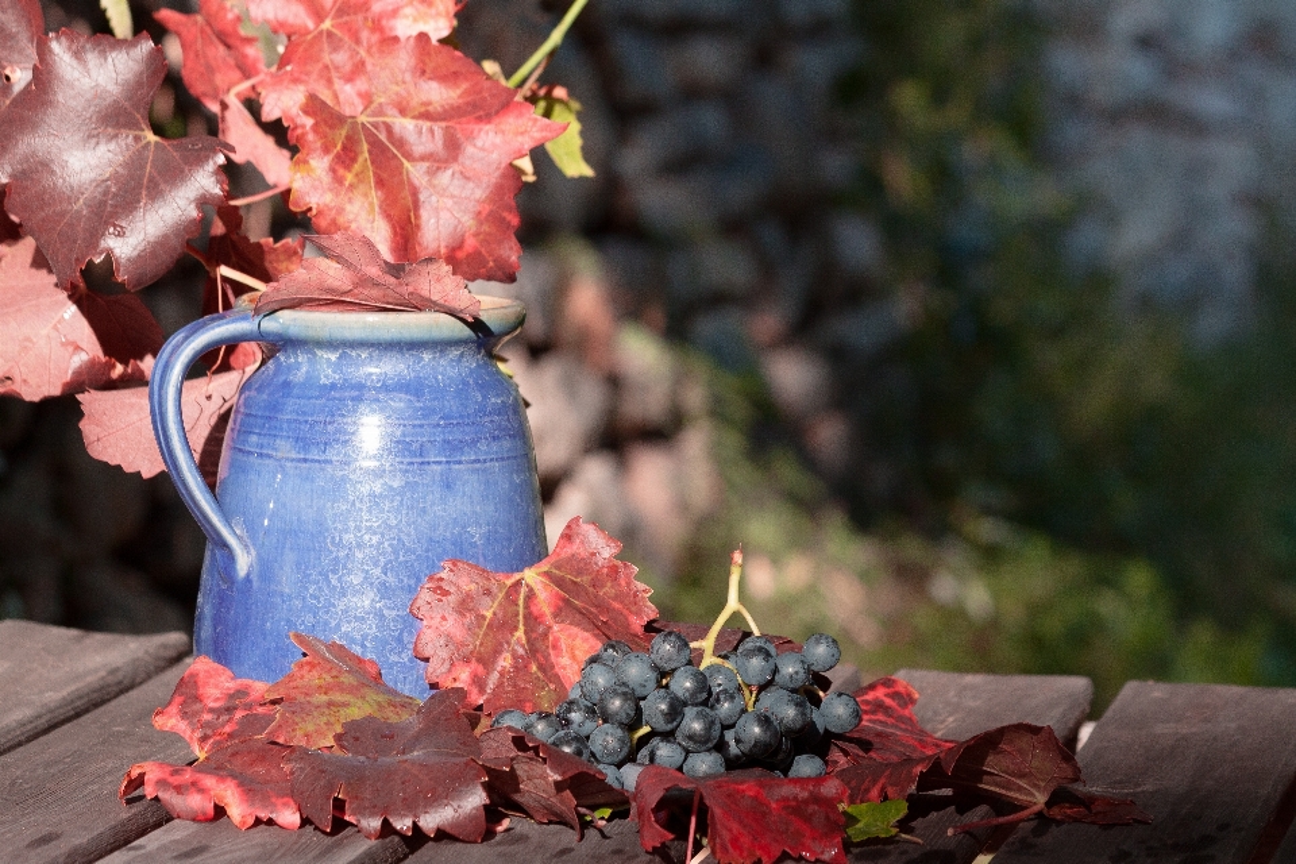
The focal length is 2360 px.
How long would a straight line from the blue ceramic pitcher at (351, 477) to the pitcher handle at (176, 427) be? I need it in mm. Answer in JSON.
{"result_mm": 88}
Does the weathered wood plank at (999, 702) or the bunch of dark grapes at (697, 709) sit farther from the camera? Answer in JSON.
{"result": "weathered wood plank"}
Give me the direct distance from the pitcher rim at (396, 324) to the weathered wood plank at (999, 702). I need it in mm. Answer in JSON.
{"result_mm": 362}
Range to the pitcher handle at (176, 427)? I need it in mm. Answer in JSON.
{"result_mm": 1094}
